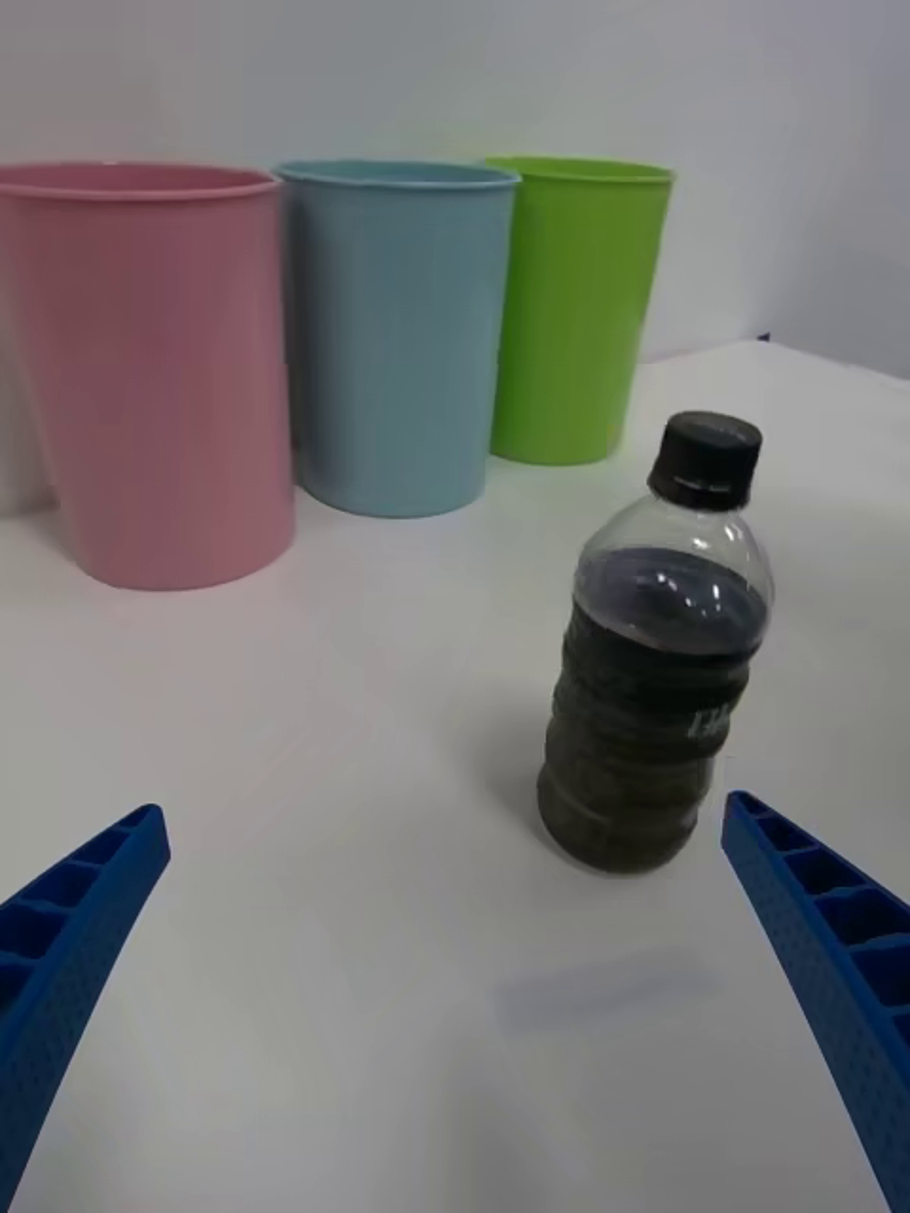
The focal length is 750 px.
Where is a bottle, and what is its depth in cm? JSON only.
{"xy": [664, 620], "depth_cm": 23.8}
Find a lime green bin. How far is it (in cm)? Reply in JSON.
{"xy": [582, 254], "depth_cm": 55.1}
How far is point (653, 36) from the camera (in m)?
0.669
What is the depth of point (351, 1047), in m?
0.249
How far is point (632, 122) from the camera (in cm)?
70.1
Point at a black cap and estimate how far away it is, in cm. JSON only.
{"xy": [696, 461], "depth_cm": 22.5}
